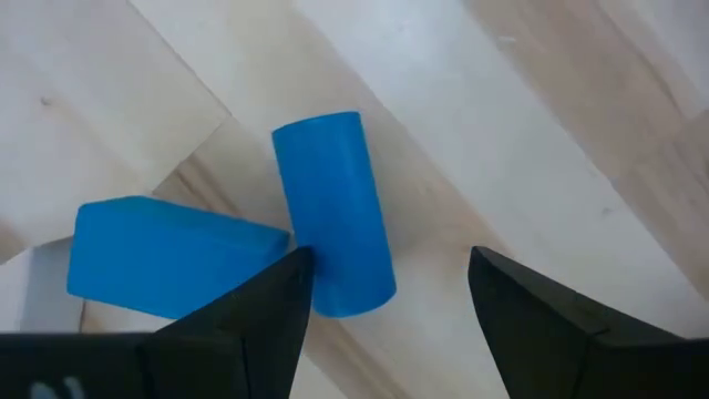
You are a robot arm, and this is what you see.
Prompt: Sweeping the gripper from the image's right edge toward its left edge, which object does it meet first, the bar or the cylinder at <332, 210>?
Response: The cylinder

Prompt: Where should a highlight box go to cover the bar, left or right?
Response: Left

